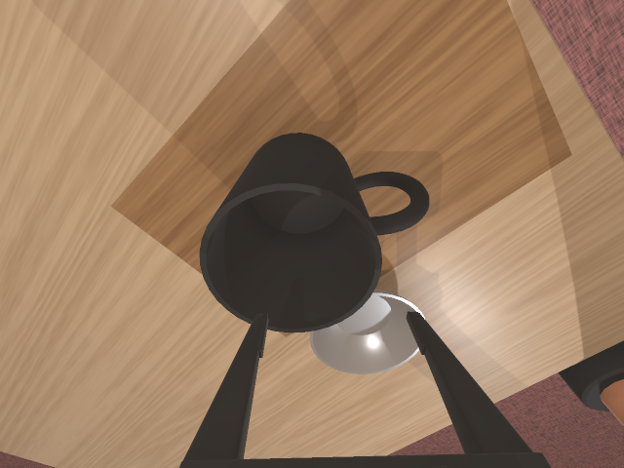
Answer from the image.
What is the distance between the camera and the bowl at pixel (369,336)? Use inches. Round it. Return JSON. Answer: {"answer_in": 12}
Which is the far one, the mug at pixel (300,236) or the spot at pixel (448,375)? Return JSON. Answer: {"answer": "mug at pixel (300,236)"}
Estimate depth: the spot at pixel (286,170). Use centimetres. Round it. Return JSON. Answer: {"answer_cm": 13}
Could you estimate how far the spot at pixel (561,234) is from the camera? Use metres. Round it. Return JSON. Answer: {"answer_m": 0.26}
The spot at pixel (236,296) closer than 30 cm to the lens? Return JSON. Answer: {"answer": true}
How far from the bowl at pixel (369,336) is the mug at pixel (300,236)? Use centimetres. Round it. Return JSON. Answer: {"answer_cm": 15}
